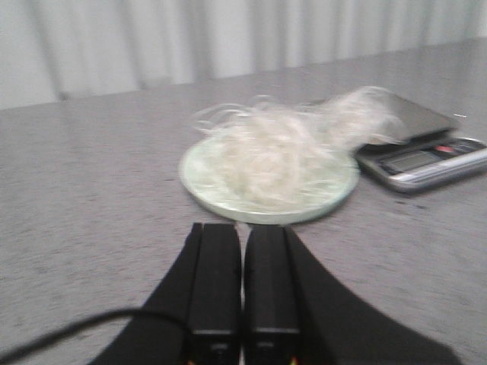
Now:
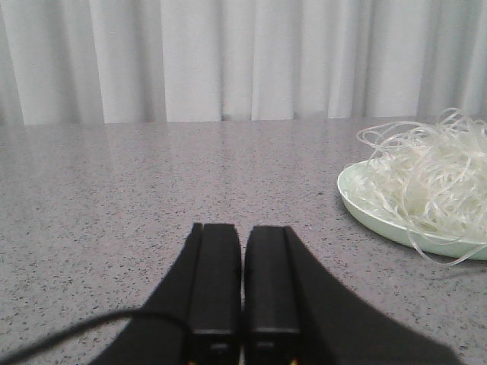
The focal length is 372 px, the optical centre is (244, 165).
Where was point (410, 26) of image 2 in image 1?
out of view
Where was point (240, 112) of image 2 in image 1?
[80, 88]
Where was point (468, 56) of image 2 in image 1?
[289, 11]
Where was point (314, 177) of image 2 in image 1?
[163, 161]
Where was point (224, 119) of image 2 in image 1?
[63, 98]
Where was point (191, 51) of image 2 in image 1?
[2, 27]
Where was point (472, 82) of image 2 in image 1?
[295, 35]
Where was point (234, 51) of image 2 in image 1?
[56, 22]
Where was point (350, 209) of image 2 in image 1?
[194, 196]
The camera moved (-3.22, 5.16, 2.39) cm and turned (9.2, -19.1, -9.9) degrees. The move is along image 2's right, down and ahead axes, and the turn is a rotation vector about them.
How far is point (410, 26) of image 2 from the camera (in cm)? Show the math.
In image 1: out of view, so can't triangulate
Depth ≈ 66.8 cm
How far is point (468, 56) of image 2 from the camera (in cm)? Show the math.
In image 1: (289, 11)
Lens distortion: small
Without the rotation = (289, 11) rotated by (-9.2, 19.1, 9.9) degrees = (442, 86)
Disparity in y = 86 − 56 = 30 px
Pixels from centre = 86 − 165 = -79 px
Depth = (focal length × move down − pixels from centre × move ahead) / disparity = (372 × 5.16 − (-79) × 2.39) / 30 = (1919.52 − (-188.81)) / 30 = 2108.33 / 30 = 70.3 cm
